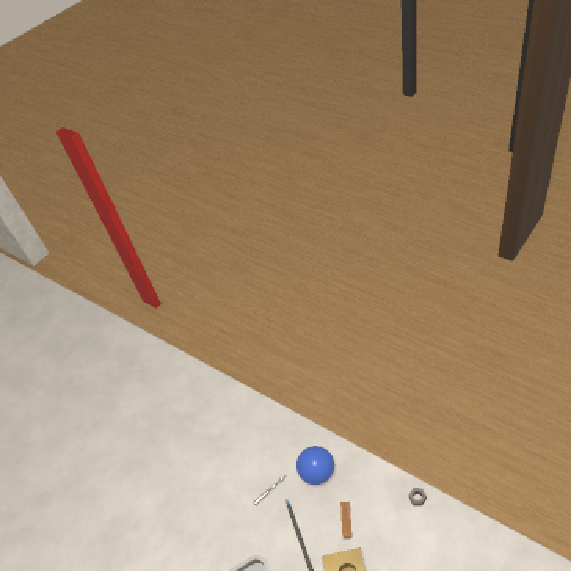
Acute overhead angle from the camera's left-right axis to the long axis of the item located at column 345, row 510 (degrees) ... 90
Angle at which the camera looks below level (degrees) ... 46
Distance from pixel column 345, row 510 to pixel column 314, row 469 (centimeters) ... 8.8
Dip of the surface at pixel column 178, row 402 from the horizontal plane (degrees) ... 0
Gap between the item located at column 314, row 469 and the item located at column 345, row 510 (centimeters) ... 4.2
